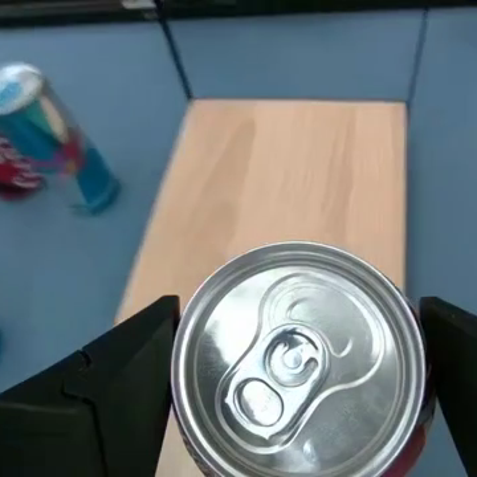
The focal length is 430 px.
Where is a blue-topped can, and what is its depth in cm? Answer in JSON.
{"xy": [20, 105], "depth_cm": 30.9}
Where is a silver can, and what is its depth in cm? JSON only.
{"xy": [305, 402], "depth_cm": 8.8}
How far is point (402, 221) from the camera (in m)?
0.318
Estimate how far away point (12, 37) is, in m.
0.608
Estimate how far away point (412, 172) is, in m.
0.398
